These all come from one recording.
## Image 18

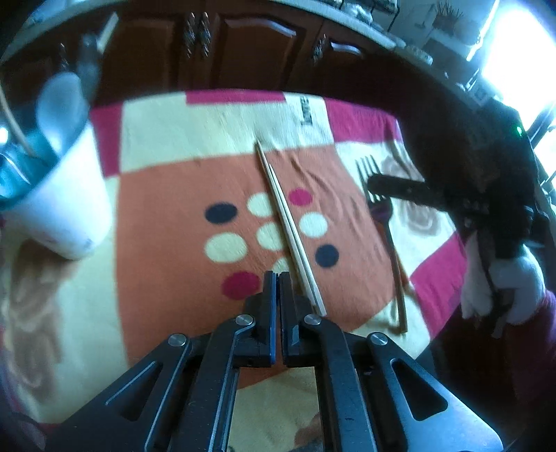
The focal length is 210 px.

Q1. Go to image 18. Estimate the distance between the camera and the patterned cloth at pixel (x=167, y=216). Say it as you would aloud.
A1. Twenty-one centimetres.

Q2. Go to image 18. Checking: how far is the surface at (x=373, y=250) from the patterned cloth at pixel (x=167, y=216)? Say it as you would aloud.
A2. Twenty-five centimetres.

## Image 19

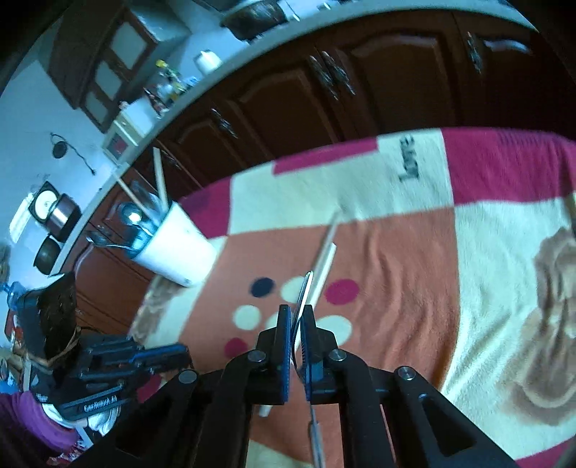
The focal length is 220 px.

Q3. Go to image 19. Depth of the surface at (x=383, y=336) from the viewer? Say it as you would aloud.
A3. Seventeen centimetres.

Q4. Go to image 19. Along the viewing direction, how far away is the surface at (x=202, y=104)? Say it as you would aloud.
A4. Sixty-two centimetres.

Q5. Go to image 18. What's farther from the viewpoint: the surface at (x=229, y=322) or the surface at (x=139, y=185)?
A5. The surface at (x=139, y=185).

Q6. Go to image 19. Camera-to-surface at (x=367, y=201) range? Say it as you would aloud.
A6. Twenty-five centimetres.

